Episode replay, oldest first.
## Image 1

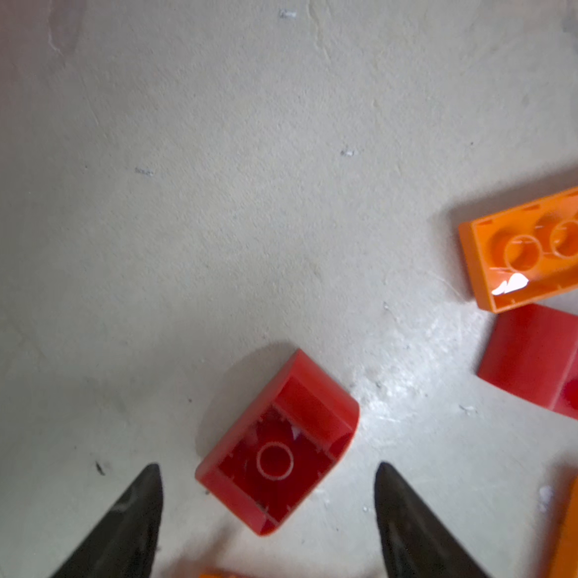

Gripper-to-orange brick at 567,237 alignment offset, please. Right: 4.2 inches, then up: 2.0 inches
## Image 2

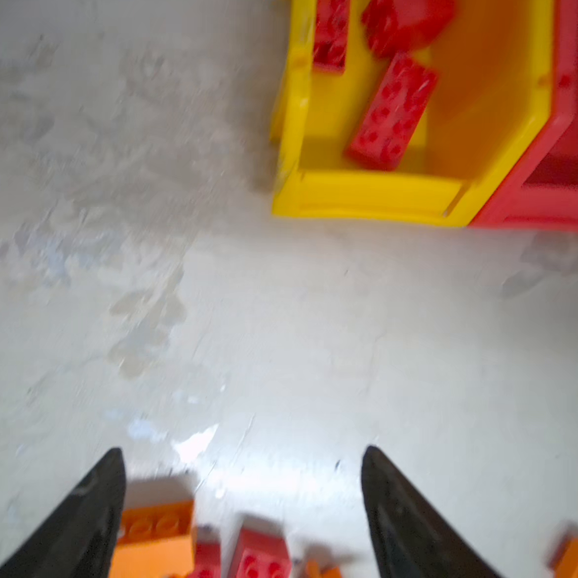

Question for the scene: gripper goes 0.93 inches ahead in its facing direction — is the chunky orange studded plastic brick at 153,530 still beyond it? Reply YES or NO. YES
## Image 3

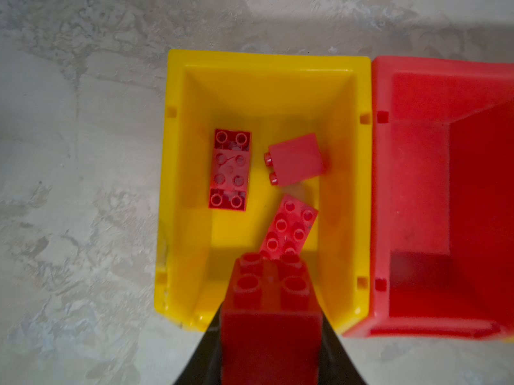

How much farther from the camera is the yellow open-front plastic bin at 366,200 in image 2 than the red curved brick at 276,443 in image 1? 2.8 inches
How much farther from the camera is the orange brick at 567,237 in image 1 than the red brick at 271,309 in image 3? 2.0 inches
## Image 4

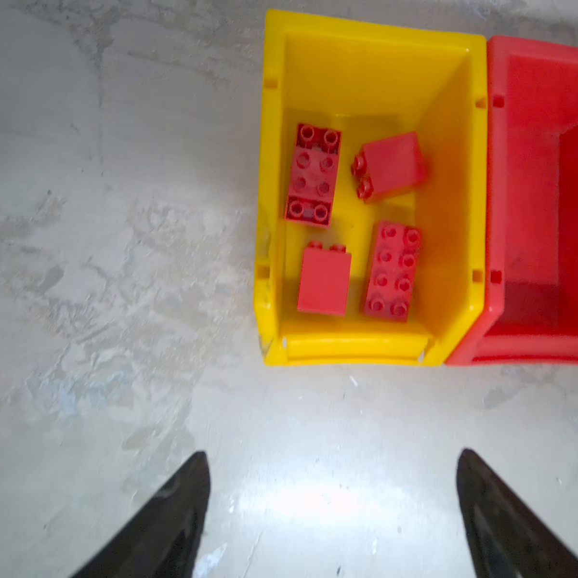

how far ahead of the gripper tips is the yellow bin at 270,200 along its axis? 3.8 inches
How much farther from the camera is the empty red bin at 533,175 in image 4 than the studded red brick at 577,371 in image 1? 5.7 inches
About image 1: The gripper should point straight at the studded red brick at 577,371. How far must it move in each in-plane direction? Right: 4.2 inches, then up: 0.5 inches
